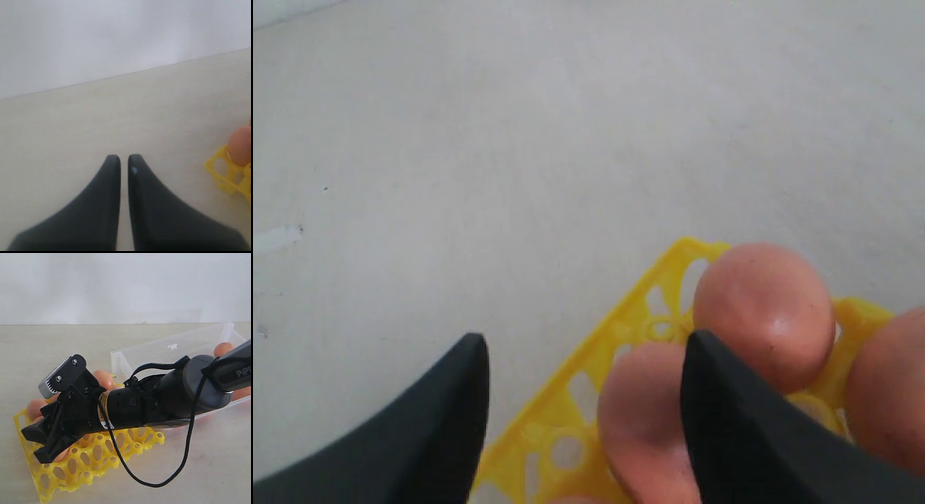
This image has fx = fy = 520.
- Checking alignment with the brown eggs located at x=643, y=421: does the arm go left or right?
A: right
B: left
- A
